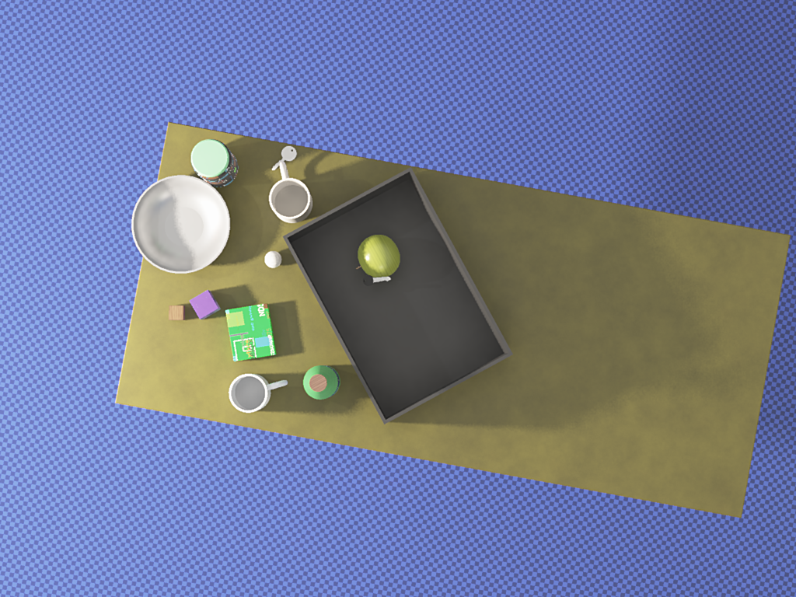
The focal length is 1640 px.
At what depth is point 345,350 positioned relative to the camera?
2920 mm

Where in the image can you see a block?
(176,312)

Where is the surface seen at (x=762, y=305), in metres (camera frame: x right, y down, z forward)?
(0.675, 0.012, 3.043)

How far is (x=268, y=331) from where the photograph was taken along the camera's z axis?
301.4cm

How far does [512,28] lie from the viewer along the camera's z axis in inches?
152.24

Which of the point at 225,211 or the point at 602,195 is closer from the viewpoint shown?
the point at 225,211

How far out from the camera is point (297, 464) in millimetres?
3827

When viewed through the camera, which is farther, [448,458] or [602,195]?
[602,195]

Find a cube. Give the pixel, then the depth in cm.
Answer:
(204,305), 300.4 cm

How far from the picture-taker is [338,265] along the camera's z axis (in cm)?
304.3

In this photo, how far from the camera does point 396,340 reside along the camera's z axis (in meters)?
3.037

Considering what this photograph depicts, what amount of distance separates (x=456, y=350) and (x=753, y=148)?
3.881ft

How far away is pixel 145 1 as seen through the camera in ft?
12.697

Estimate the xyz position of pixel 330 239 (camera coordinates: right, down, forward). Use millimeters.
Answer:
(-124, -109, 3045)

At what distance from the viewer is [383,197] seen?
304.8 cm

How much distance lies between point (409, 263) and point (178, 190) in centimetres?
44.8

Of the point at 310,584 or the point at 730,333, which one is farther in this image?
the point at 310,584

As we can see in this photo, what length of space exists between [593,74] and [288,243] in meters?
1.219

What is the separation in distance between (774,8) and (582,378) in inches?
50.99
